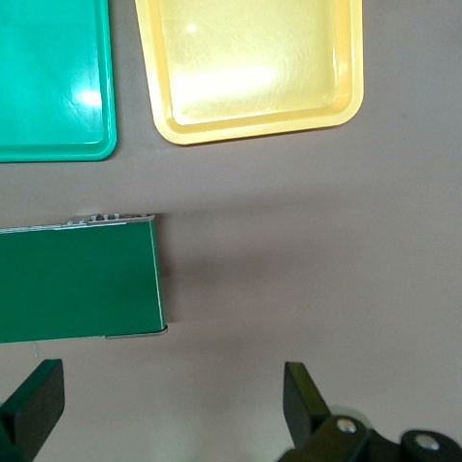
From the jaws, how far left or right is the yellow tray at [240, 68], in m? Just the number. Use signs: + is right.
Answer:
0.063
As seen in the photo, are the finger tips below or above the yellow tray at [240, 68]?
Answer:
below
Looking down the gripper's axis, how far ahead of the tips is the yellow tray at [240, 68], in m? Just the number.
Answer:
0.347
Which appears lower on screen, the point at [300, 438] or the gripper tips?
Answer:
the point at [300, 438]
